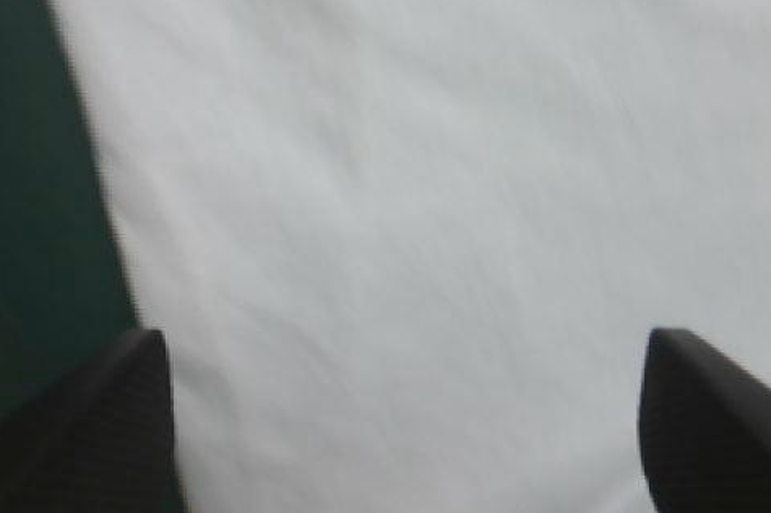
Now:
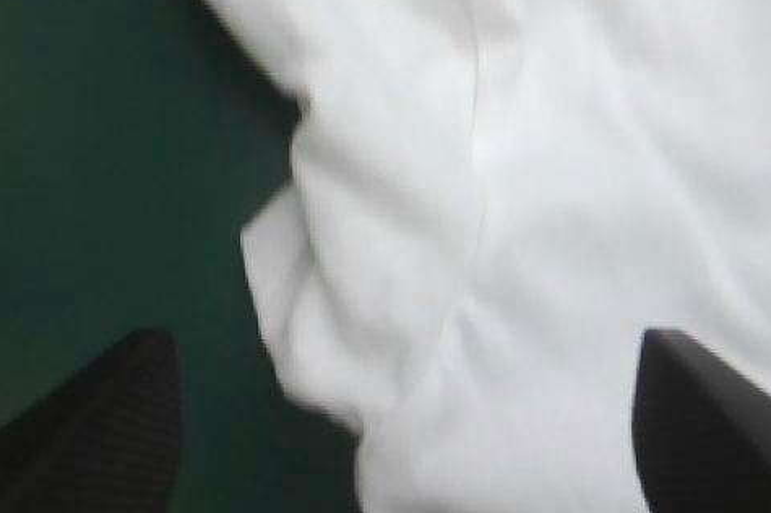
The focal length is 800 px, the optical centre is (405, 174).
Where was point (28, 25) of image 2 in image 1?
out of view
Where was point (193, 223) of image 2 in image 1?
out of view
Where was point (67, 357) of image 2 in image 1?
out of view
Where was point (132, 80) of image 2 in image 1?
out of view
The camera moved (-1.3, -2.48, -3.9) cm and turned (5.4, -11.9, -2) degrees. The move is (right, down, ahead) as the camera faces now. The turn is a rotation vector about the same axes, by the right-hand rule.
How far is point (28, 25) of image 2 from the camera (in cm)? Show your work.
Match in image 1: out of view, so can't triangulate
Depth ≈ 25.0 cm
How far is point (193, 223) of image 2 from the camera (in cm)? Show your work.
Match in image 1: out of view, so can't triangulate
Depth ≈ 24.0 cm
